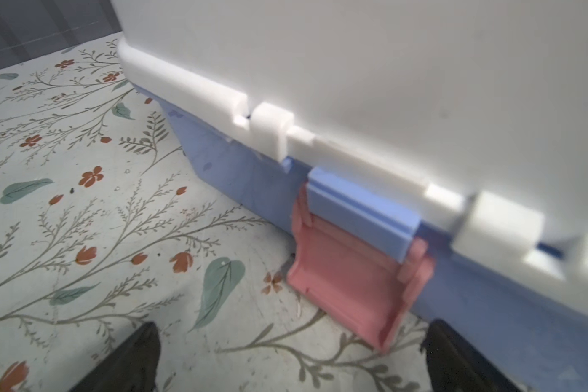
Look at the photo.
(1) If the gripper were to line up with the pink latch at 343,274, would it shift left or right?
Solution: right
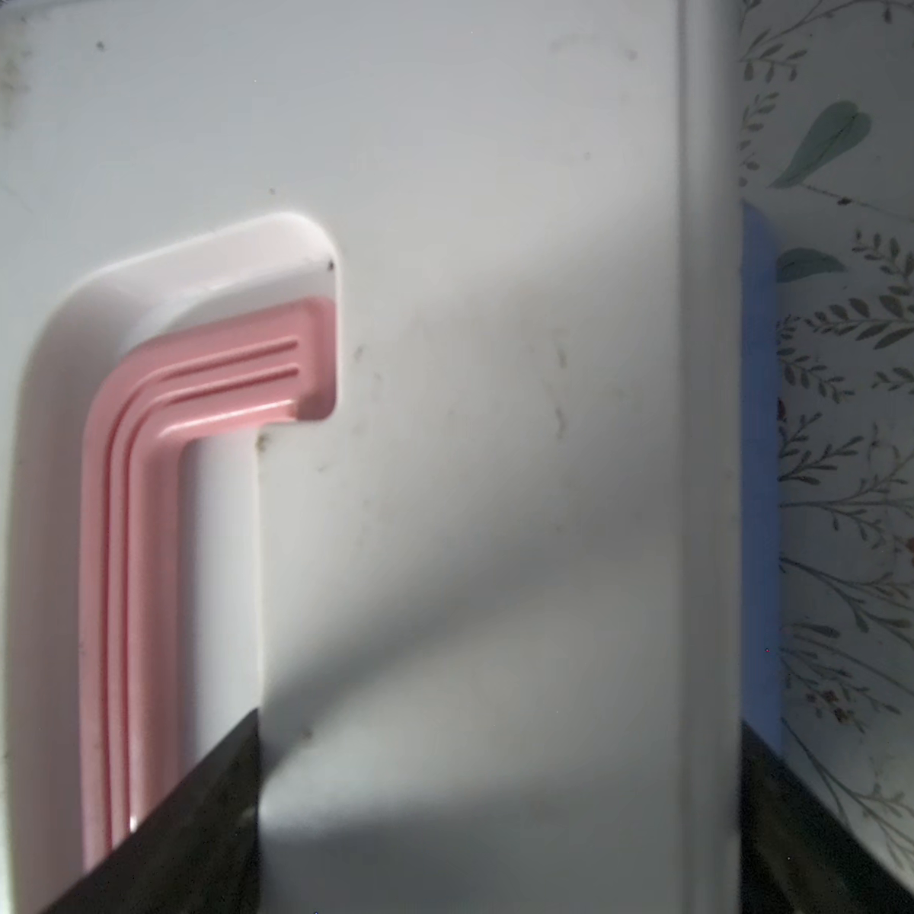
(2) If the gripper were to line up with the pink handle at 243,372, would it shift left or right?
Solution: left
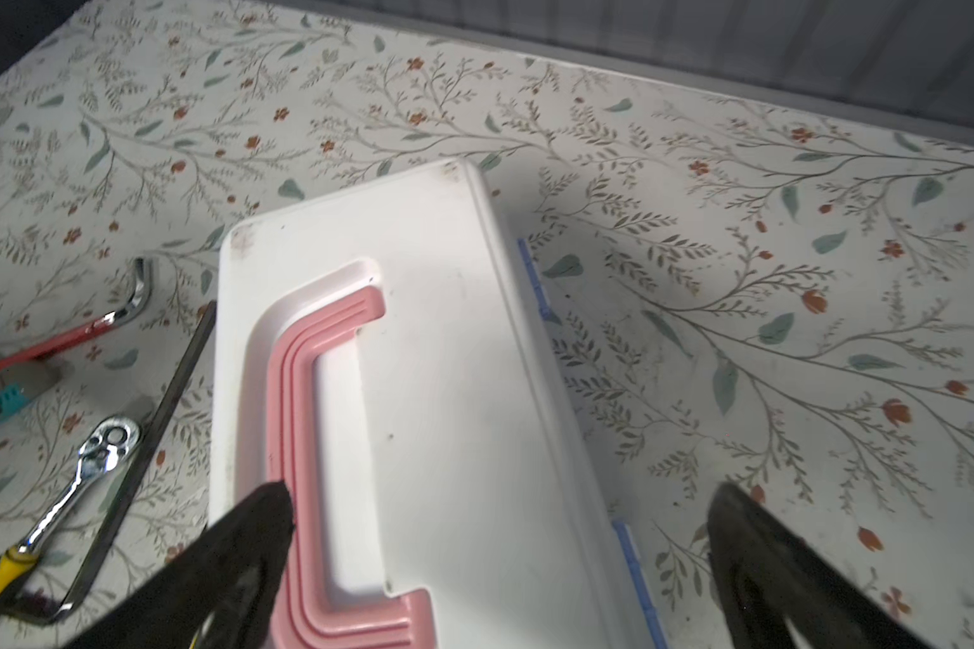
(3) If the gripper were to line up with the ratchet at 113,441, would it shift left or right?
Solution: left
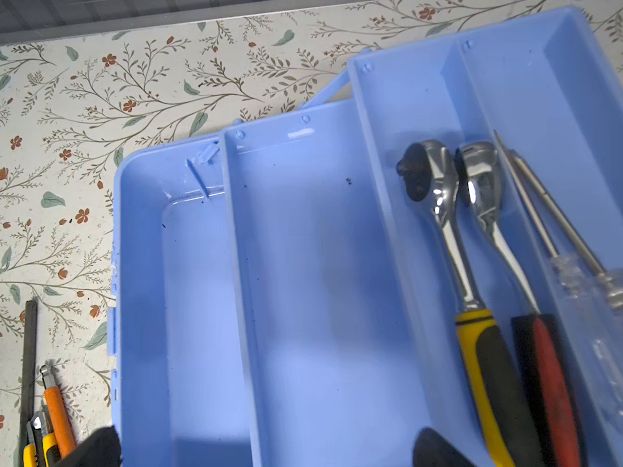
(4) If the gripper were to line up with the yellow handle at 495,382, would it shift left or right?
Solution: right
